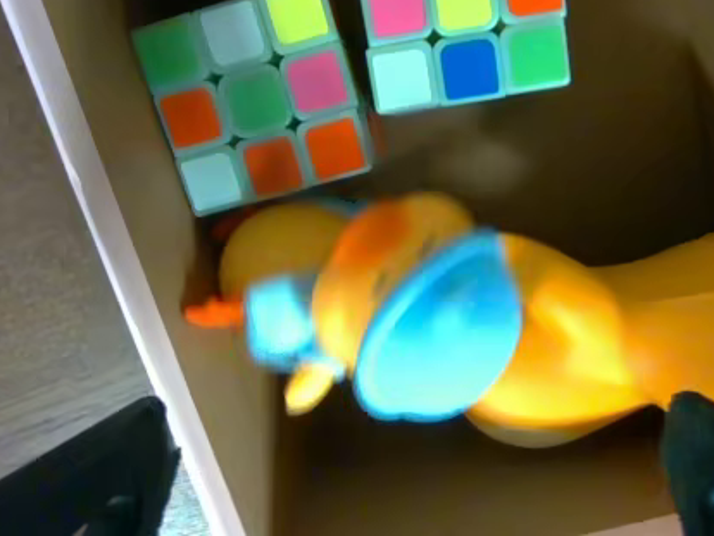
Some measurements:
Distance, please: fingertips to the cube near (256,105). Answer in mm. ~105 millimeters
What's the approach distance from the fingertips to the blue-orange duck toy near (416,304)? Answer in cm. ~4 centimeters
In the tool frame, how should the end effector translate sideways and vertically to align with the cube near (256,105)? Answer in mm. 48 millimeters left; 33 millimeters up
